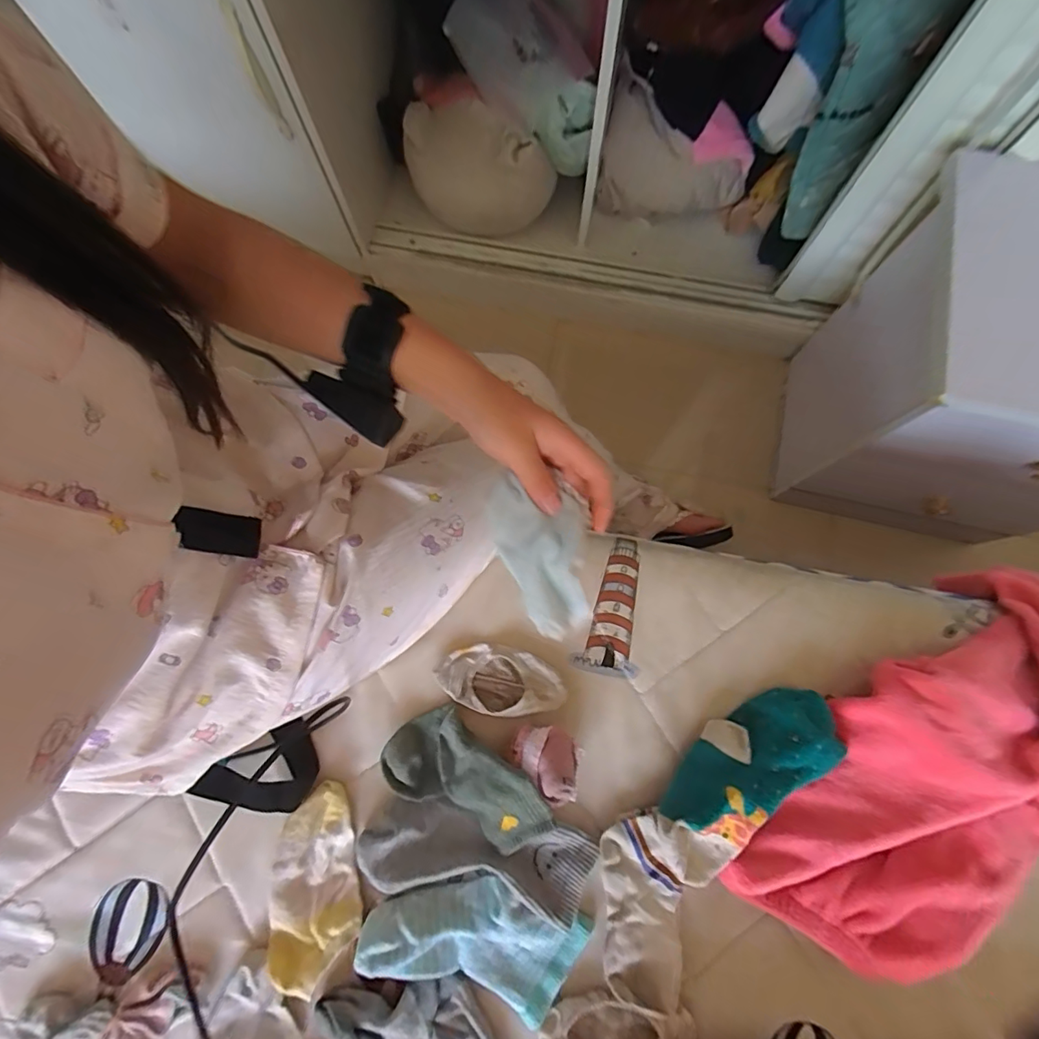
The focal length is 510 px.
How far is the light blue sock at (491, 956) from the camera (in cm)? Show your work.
Opposite edges: (372, 909), (570, 972)
True size ≈ 17.9 cm
Size in pixels = √((570 − 372)² + (972 − 909)²) = 208 px
Distance from the camera = focal length × true size ÷ size in pixels = 510 × 17.9 ÷ 208 = 43.9 cm
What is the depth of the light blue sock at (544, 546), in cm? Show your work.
Opposite edges: (562, 485), (563, 639)
True size ≈ 11.5 cm
Size in pixels = √((563 − 562)² + (639 − 485)²) = 154 px
Distance from the camera = focal length × true size ÷ size in pixels = 510 × 11.5 ÷ 154 = 38.1 cm
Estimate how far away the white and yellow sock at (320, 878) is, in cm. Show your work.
Opposite edges: (322, 783), (310, 1000)
True size ≈ 19.7 cm
Size in pixels = √((322 − 310)² + (1000 − 783)²) = 217 px
Distance from the camera = focal length × true size ÷ size in pixels = 510 × 19.7 ÷ 217 = 46.3 cm
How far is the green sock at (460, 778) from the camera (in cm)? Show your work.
Opposite edges: (401, 726), (522, 842)
True size ≈ 15.6 cm
Size in pixels = √((522 − 401)² + (842 − 726)²) = 168 px
Distance from the camera = focal length × true size ÷ size in pixels = 510 × 15.6 ÷ 168 = 47.4 cm
